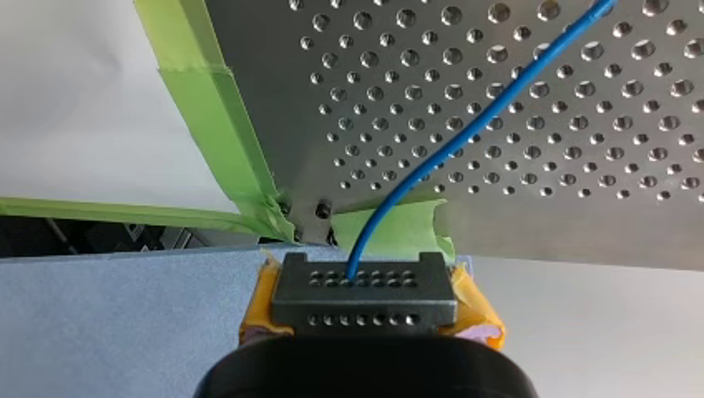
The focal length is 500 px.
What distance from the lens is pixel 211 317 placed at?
0.446 metres

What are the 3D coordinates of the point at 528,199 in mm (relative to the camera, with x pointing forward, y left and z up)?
(299, -104, 8)

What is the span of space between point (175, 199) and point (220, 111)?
114mm

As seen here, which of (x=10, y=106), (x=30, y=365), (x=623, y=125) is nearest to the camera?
(x=623, y=125)

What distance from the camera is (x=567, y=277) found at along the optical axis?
59.2 cm

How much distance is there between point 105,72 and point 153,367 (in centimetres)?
32.0

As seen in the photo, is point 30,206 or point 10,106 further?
point 30,206

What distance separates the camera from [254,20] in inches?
9.65

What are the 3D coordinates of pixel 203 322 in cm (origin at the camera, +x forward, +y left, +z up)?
(45.1, 13.6, -9.9)

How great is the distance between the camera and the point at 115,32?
0.269m

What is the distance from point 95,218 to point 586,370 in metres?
0.661

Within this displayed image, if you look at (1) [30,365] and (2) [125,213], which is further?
(1) [30,365]

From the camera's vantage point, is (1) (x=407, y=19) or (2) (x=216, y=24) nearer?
(1) (x=407, y=19)

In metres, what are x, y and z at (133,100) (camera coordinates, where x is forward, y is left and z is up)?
(0.306, 0.134, 0.069)

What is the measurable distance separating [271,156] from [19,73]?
0.166 m

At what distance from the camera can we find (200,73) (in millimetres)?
278

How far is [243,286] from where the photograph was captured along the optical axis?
41.9 centimetres

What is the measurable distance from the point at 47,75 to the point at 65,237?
51.1 centimetres

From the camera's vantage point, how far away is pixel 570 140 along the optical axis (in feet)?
0.854

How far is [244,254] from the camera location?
1.298 ft

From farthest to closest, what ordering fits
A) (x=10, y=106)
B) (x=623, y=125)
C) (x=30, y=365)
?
(x=30, y=365) > (x=10, y=106) > (x=623, y=125)

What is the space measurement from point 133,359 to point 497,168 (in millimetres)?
397

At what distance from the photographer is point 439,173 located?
29.7cm
